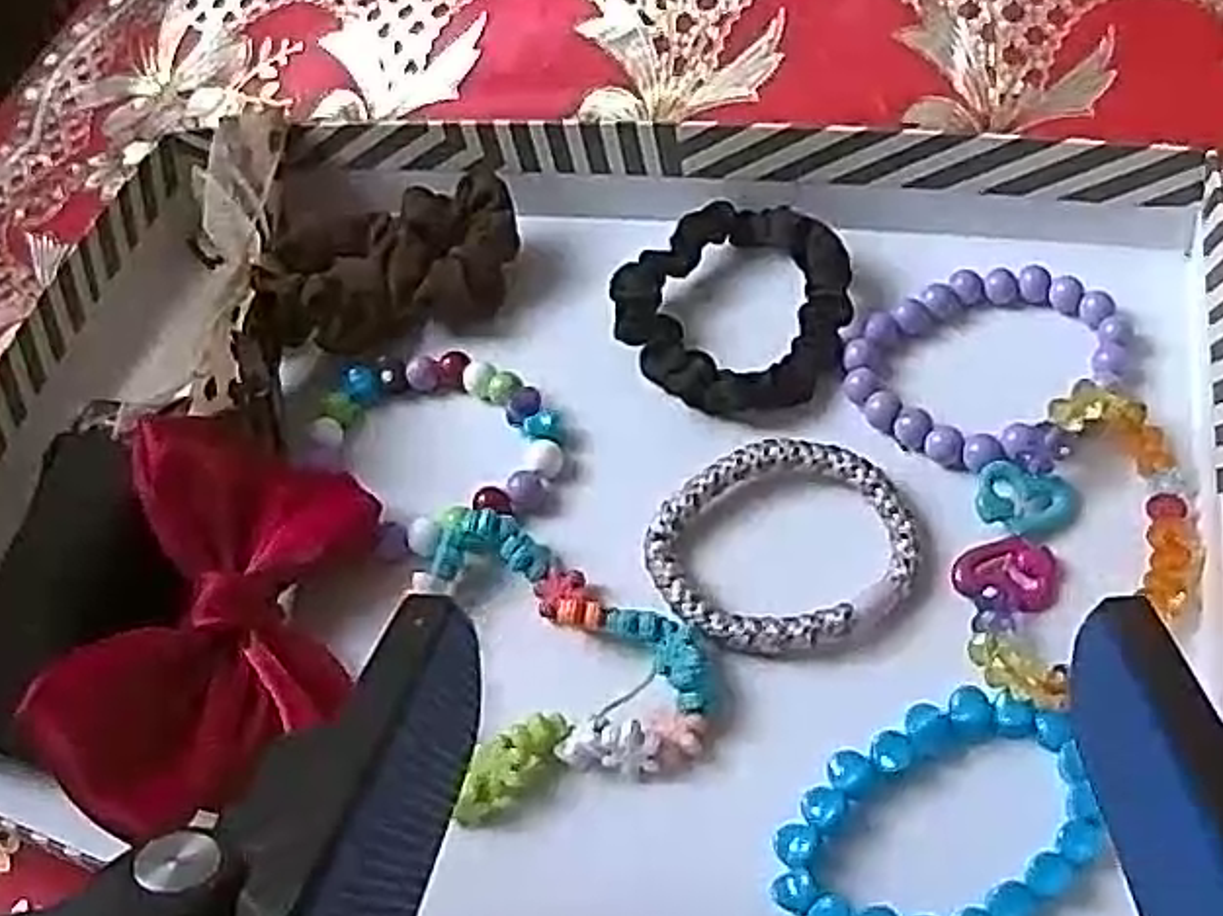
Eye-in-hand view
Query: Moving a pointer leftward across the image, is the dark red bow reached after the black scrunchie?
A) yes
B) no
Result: A
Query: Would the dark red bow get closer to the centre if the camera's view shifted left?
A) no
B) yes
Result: B
